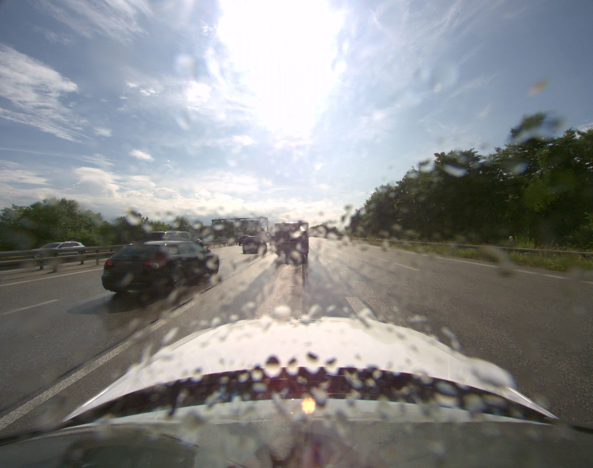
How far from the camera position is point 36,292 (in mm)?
6229

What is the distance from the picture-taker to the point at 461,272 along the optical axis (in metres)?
8.37

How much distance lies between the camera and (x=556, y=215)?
40.4ft

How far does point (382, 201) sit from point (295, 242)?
27709 mm

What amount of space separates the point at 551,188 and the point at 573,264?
7.13 metres

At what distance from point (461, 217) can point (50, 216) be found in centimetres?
5141

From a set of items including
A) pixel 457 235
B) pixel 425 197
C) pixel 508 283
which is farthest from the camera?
pixel 425 197

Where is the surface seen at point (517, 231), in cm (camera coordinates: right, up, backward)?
(1337, 9, -1365)

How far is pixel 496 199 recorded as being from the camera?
1942 centimetres

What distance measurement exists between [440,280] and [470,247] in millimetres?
9567

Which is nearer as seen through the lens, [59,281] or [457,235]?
[59,281]

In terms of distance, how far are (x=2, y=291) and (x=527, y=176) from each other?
26796 mm

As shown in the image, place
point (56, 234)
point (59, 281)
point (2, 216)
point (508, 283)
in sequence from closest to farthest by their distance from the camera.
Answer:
point (508, 283) → point (59, 281) → point (56, 234) → point (2, 216)

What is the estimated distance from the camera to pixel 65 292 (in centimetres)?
620

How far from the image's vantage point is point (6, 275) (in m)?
9.58

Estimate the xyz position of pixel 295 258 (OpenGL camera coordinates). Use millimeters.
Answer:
(-290, -1591, -13801)

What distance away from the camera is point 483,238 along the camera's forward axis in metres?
16.0

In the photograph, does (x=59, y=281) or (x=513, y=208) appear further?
(x=513, y=208)

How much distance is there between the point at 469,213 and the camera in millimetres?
18944

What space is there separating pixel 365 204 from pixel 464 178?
23.1m

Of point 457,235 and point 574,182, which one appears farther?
point 457,235

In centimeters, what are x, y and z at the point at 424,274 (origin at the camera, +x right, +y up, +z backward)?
(459, -152, -820)

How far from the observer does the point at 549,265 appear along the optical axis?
919 centimetres
